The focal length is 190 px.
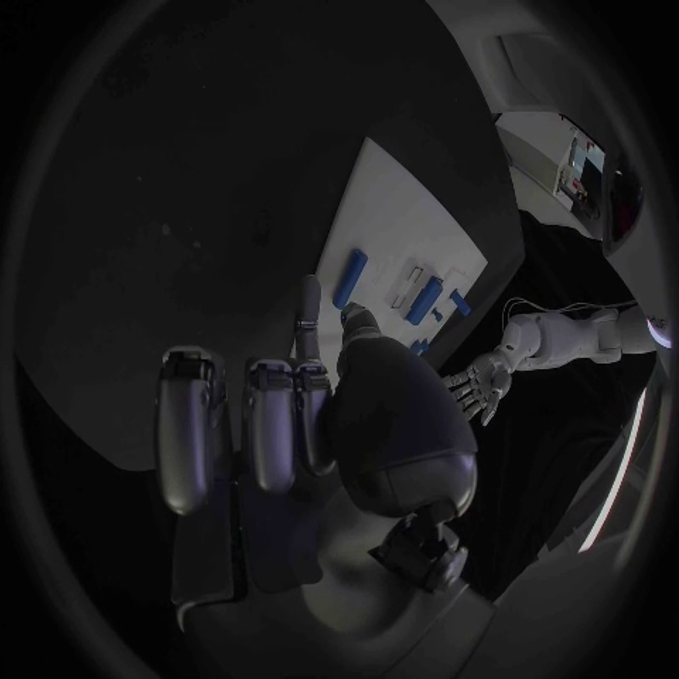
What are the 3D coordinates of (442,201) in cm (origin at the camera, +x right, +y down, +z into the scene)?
(12.6, -12.9, 18.0)

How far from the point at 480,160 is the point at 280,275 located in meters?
0.271

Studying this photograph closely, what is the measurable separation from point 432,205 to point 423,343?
0.906ft

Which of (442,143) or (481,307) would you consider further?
(481,307)

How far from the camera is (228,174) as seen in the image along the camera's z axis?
0.300 feet

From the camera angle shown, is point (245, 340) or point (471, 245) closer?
point (245, 340)

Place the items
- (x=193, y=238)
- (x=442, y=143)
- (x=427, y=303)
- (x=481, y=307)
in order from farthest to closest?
(x=481, y=307), (x=427, y=303), (x=442, y=143), (x=193, y=238)

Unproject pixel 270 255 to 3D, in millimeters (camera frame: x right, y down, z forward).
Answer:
(-52, -55, 145)

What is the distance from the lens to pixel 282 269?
6.22 inches

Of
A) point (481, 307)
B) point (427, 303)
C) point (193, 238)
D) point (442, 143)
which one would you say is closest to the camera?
point (193, 238)

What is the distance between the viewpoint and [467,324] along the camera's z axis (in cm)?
58.1

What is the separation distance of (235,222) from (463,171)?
0.814ft

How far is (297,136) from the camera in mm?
95

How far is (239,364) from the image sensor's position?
0.208m

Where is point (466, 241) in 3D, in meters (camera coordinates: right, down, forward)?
(0.212, -0.126, 0.248)

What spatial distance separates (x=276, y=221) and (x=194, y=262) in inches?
2.64

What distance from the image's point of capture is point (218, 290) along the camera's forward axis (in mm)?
140

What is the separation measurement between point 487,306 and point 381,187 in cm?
69.5

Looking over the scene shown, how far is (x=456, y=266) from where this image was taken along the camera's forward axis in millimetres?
280

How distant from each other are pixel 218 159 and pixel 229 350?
0.149 m

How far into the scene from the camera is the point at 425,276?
23.1cm

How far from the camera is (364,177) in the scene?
0.131 metres
